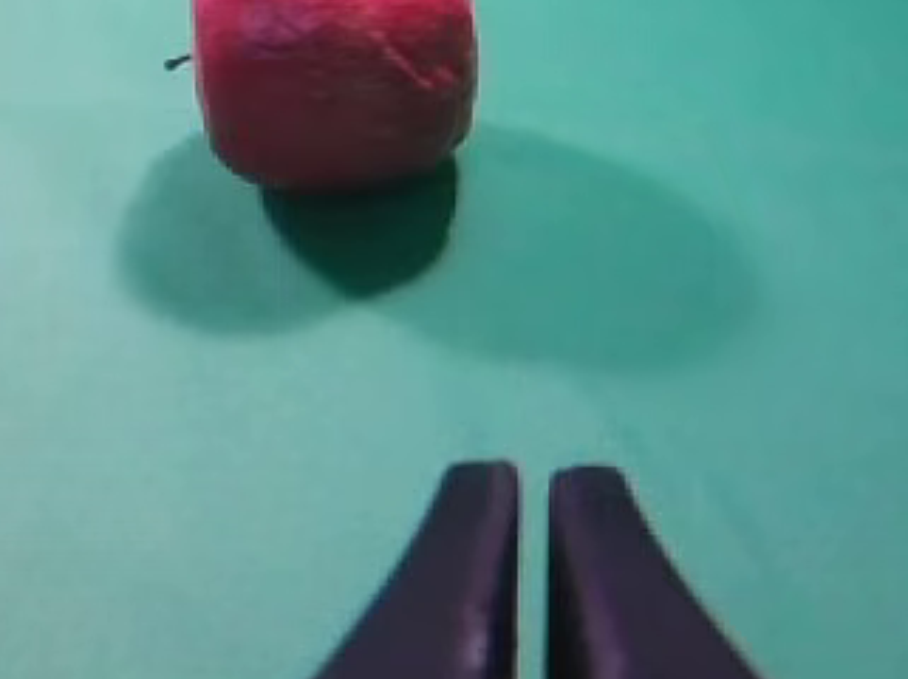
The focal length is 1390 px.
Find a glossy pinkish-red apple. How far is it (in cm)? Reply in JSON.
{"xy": [335, 26], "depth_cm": 32.5}
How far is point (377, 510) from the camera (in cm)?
29.3
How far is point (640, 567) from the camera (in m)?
0.098
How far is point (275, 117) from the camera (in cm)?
33.4
